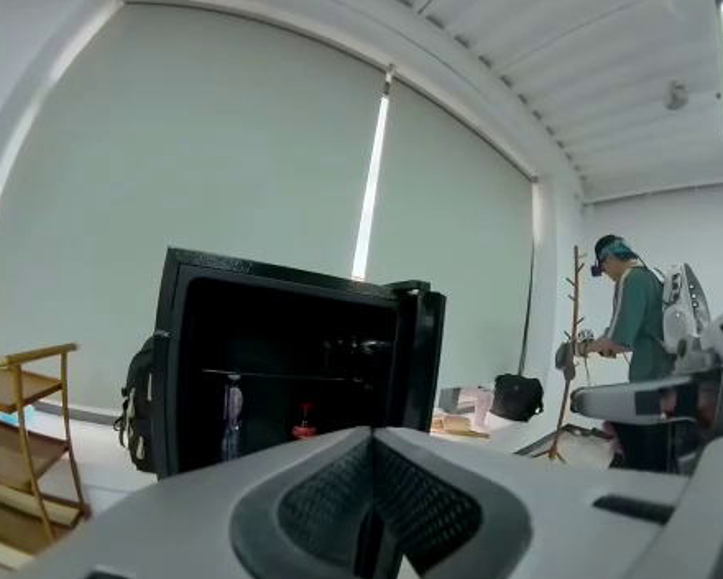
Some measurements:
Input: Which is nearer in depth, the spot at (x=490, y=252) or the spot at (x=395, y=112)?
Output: the spot at (x=395, y=112)
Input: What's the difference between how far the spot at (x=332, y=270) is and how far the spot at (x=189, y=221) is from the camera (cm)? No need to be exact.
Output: about 28 centimeters
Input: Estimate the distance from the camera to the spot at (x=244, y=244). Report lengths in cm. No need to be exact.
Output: about 97 centimeters
